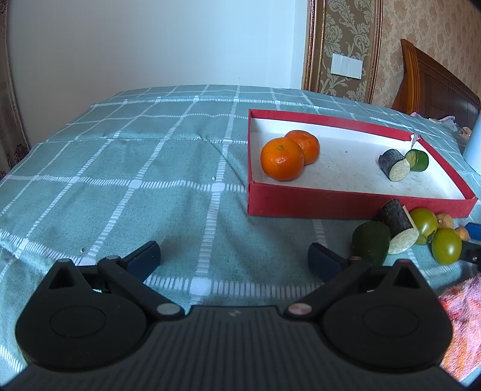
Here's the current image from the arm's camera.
For horizontal centring in the image, the red box located at (326,192) has to move to the left.
Going from the red box located at (326,192) to the orange located at (281,156) in camera left/right, up/down and forward/back terms: 27 mm left, 33 mm up and 42 mm forward.
